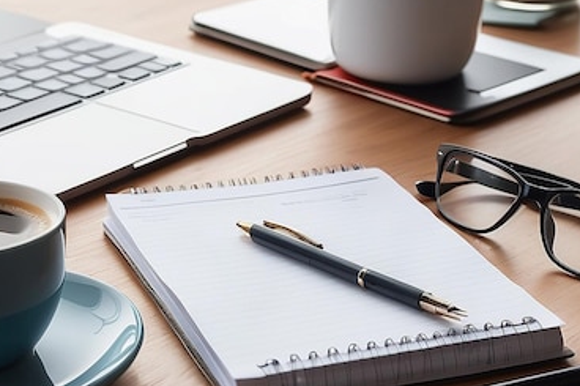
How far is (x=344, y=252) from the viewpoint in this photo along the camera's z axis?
0.76 metres

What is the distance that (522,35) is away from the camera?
1.29 m

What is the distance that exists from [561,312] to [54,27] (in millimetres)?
659

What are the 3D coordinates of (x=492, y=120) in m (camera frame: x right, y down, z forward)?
(0.18, -0.06, 1.06)

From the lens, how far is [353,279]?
2.36ft

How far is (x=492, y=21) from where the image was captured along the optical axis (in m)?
1.31

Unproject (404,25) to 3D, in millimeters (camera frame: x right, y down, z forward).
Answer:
(100, -146, 1062)

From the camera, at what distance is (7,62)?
1.10 meters

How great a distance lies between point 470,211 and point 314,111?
9.5 inches

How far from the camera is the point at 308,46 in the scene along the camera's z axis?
1197mm

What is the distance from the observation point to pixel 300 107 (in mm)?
1069

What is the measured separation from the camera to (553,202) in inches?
34.2

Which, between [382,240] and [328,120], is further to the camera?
[328,120]

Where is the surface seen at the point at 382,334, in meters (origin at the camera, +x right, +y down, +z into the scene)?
(0.05, 0.08, 0.66)

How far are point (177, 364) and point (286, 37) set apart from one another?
0.62 m

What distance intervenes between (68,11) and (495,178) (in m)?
0.60

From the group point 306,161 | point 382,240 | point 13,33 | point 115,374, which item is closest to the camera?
point 115,374

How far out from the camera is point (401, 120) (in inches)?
41.4

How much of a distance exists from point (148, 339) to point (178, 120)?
0.33 meters

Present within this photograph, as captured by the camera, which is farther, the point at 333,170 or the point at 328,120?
the point at 328,120

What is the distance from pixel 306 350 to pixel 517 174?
29cm

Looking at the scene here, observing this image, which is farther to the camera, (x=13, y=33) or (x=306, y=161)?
(x=13, y=33)

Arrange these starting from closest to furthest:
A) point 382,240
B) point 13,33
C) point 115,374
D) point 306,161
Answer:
point 115,374 < point 382,240 < point 306,161 < point 13,33
